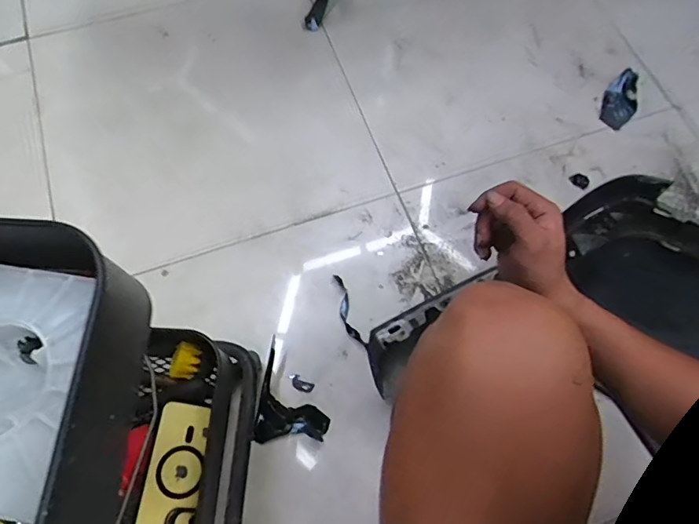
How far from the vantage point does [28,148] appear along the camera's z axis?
0.917 meters

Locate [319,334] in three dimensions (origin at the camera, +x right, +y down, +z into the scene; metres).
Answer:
(-0.050, 0.119, 0.779)

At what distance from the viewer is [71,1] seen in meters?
1.043

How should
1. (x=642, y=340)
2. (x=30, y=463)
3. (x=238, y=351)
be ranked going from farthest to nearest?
(x=238, y=351) → (x=642, y=340) → (x=30, y=463)

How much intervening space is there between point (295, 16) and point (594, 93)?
66.4 centimetres

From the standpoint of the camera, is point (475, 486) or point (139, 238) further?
point (139, 238)

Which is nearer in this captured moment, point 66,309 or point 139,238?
point 66,309

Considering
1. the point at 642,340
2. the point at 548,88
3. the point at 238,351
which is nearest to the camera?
the point at 642,340

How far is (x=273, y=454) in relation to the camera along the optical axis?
71.1cm

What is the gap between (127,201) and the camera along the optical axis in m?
0.827

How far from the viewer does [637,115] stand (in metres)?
0.925

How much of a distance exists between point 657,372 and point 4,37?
1310 mm

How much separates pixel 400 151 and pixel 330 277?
287 mm

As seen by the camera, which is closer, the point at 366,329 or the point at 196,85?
the point at 366,329

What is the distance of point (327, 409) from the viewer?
0.739 m

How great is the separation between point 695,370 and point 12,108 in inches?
47.26

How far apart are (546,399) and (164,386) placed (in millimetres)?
460

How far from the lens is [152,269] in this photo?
82.4cm

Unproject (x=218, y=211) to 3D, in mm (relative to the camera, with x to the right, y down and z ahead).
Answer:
(-236, -91, 856)

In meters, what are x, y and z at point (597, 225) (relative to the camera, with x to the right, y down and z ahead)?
(0.345, -0.051, 0.662)

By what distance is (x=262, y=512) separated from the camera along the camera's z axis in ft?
2.243

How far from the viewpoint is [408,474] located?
374 millimetres

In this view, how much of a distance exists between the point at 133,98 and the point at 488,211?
2.866 feet
